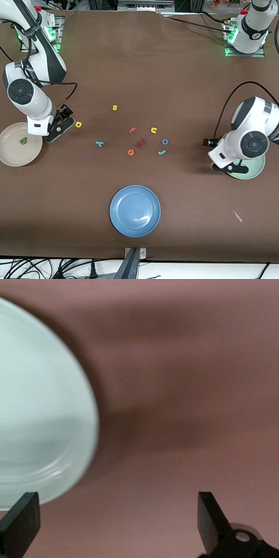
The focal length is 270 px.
What's the horizontal offset of the green plate at (3, 365) from the tool tip in this view?
Options: left: 0.10 metres | right: 0.10 metres
Answer: left: 0.10 metres
Tell me whether the green plate at (3, 365) is above or below the gripper axis in the wrist view, and how far.
Options: down: 0.08 metres | up: 0.08 metres
Answer: up: 0.08 metres
